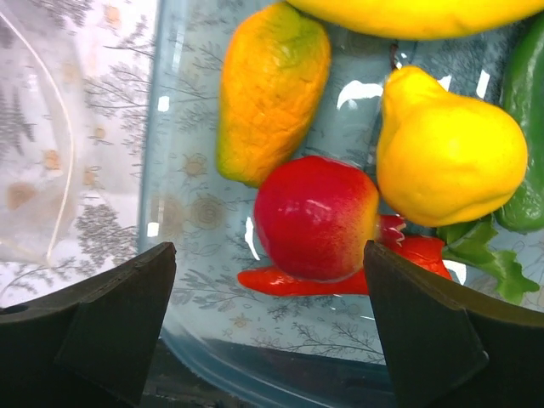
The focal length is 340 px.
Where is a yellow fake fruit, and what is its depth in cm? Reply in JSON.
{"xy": [452, 152], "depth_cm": 14.4}
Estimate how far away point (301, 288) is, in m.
0.233
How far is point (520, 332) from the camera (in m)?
0.056
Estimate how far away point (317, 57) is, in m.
0.178
